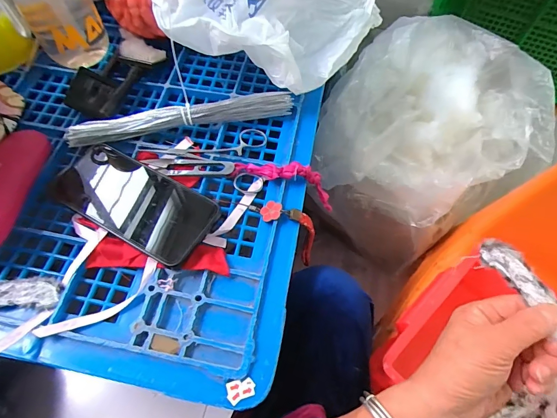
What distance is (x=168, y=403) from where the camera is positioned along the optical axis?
74.8 cm

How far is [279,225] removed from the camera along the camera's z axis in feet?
1.22

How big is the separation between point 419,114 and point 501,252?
14.73 inches

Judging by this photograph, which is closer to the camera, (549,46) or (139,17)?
(139,17)

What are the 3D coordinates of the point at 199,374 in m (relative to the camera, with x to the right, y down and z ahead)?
(-0.067, 0.141, 0.309)

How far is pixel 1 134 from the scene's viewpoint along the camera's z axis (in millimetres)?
389

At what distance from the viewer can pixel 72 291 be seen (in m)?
0.34

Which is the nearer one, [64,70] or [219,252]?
[219,252]

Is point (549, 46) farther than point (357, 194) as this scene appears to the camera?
Yes

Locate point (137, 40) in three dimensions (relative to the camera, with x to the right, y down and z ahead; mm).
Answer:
(-178, -213, 460)

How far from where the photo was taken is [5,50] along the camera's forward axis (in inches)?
18.15

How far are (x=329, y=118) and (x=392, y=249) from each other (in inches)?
10.61

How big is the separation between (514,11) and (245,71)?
91.3 cm

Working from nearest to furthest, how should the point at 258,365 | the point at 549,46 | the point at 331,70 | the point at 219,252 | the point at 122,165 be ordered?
the point at 258,365 < the point at 219,252 < the point at 331,70 < the point at 122,165 < the point at 549,46

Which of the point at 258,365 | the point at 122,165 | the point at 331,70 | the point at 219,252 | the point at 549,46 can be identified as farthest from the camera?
the point at 549,46

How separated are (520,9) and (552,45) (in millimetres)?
151

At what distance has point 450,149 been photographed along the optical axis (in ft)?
2.23

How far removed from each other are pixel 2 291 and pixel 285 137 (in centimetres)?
31.7

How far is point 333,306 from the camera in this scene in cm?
37.1

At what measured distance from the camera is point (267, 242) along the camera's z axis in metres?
0.36

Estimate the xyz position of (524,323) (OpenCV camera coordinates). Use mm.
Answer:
(184, 85, 271)

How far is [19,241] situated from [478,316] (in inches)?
16.84

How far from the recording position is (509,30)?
102.1cm
